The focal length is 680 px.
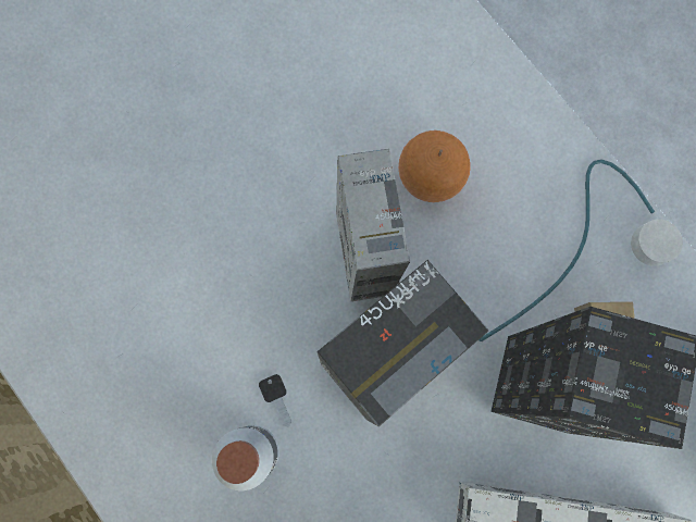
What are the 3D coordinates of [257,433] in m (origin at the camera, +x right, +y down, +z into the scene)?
(-0.071, 0.135, 0.532)

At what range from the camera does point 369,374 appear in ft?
1.459

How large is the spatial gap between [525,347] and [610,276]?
14.6cm

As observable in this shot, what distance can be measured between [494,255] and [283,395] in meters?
0.234

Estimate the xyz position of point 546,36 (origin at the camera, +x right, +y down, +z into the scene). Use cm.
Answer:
(42.7, -48.3, 145.0)

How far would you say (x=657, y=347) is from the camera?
41.6 cm

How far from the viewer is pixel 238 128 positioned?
0.655 meters

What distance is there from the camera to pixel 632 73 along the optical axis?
143.8 centimetres

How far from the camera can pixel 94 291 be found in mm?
620

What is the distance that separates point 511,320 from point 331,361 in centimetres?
23.8

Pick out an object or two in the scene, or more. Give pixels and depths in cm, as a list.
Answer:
- box [600, 377]: 41.2 cm
- key [275, 395]: 60.2 cm
- cap [657, 243]: 62.3 cm

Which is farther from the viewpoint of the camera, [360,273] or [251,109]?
[251,109]

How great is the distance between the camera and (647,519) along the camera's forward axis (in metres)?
0.553

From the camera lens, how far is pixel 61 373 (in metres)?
0.605

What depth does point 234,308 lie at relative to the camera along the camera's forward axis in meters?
0.620

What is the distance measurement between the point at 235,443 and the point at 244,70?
1.187ft
